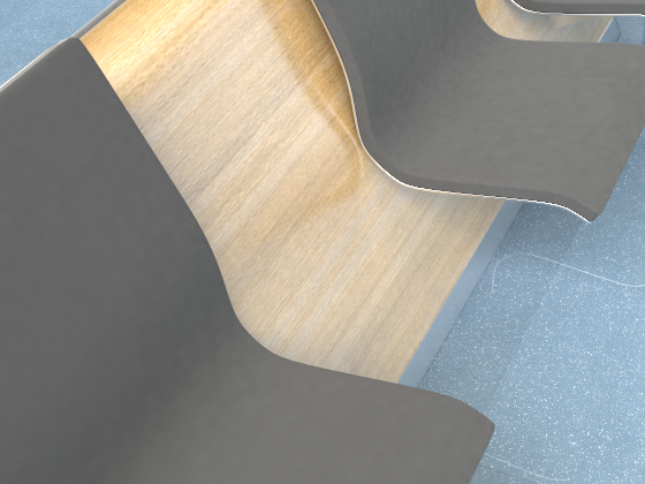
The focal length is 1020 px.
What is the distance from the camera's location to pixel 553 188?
1.71 metres

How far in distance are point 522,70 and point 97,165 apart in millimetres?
1032

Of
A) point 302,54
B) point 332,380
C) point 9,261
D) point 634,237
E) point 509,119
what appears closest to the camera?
point 9,261

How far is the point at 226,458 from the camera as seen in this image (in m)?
1.40

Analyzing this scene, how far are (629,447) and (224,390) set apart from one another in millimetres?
770

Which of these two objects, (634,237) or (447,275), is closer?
(447,275)

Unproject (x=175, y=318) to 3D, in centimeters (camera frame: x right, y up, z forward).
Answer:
(-20, -10, 139)

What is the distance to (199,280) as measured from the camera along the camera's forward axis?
4.67ft

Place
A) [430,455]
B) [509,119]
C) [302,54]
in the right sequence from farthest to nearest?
1. [509,119]
2. [302,54]
3. [430,455]

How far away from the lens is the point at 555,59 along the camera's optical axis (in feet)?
6.68

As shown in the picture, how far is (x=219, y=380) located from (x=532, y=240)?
994mm

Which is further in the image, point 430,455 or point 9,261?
point 430,455

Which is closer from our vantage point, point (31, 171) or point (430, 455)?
point (31, 171)

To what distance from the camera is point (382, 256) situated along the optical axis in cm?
189

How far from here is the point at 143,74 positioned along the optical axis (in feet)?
4.80

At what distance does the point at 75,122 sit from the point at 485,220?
1.14 metres

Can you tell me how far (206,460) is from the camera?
4.58 ft

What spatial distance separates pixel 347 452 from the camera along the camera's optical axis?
1.36 metres

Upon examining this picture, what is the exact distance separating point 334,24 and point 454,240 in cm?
58

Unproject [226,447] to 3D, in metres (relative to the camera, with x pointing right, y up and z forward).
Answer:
(-0.13, -0.29, 1.41)

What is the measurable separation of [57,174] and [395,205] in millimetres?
825

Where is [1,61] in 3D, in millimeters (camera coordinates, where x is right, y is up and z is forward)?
(-968, 542, 3129)

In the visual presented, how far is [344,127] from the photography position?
1.81 metres
